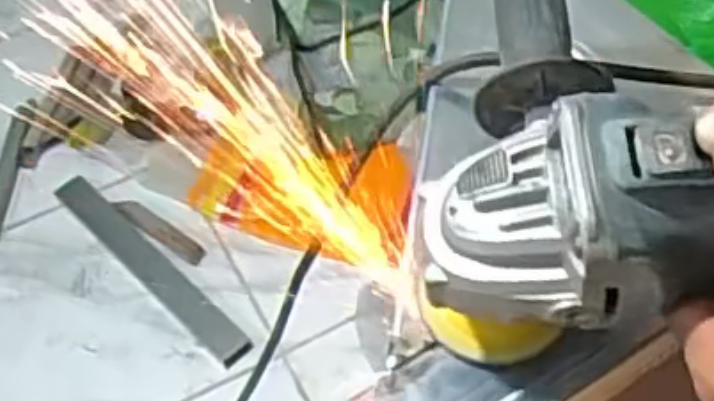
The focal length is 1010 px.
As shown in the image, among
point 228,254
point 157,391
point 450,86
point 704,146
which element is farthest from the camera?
point 228,254

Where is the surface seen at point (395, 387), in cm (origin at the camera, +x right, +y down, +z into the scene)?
(1.5, 7.5, 40.4)

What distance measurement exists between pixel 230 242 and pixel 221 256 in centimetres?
2.5

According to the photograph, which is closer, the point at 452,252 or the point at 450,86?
the point at 452,252

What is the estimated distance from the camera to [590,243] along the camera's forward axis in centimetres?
32.7

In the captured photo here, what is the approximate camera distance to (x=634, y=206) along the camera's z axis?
13.00 inches

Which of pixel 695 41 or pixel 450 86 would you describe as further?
pixel 695 41

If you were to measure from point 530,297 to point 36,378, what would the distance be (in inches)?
43.15

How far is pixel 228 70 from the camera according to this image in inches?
60.04

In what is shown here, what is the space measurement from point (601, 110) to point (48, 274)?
3.833 feet

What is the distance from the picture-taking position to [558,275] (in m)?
0.346

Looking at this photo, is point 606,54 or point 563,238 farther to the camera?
point 606,54

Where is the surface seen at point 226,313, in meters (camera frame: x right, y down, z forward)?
(-0.174, 0.151, 1.361)

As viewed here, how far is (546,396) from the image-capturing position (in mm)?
402

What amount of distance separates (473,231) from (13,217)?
1.208 m

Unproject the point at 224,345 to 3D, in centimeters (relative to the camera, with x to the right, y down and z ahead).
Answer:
(-17.2, 18.9, 132.6)

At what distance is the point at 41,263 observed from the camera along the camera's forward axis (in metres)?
1.401

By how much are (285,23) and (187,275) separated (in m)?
0.424

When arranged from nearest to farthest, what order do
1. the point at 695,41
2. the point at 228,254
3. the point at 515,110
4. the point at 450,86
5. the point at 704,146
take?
the point at 704,146
the point at 515,110
the point at 450,86
the point at 695,41
the point at 228,254

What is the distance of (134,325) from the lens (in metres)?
1.342

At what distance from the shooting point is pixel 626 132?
1.105ft

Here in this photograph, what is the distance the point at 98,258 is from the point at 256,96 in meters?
0.326

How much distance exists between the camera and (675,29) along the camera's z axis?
1.120m
